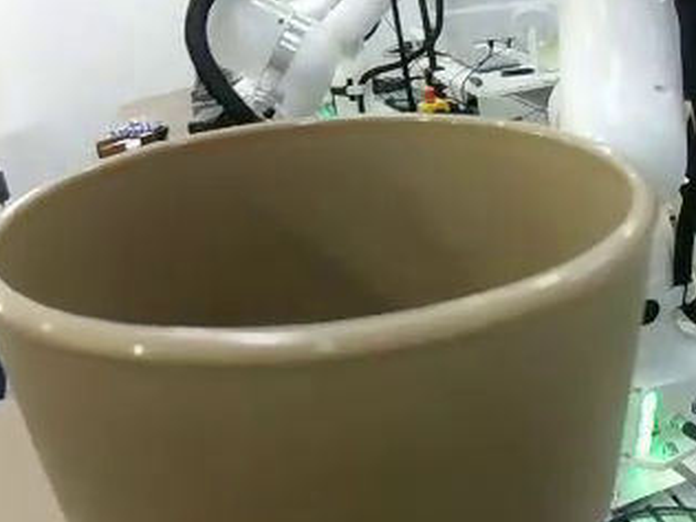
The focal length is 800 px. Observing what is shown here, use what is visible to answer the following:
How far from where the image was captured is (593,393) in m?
0.067

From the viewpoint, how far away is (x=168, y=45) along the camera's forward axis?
293.0 cm

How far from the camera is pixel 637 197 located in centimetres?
7.8

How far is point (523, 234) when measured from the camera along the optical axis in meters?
0.105

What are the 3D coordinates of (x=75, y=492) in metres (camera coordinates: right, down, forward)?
(-0.026, 0.022, 0.071)

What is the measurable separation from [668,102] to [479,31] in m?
1.693

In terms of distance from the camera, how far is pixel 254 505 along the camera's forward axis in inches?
2.39

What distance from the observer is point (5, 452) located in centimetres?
72.8

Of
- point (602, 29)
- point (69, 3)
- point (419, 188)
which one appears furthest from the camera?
point (69, 3)

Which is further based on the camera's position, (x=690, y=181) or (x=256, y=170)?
(x=690, y=181)

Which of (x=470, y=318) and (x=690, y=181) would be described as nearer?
(x=470, y=318)

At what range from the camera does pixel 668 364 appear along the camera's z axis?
2.402 feet

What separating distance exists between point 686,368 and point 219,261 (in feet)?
2.355

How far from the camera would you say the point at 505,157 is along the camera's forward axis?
0.343 feet

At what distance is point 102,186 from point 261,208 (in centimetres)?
2.5

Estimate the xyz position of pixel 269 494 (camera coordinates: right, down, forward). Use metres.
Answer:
(-0.006, 0.018, 0.060)

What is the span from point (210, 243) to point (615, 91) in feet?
1.781

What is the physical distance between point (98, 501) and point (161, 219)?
5.0 cm

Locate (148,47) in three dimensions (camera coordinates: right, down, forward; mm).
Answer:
(-761, -815, 2914)

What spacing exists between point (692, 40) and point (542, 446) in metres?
0.613

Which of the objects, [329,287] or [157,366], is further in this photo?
[329,287]

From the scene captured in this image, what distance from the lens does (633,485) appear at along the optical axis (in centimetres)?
70.3

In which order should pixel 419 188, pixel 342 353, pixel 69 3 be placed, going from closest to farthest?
1. pixel 342 353
2. pixel 419 188
3. pixel 69 3
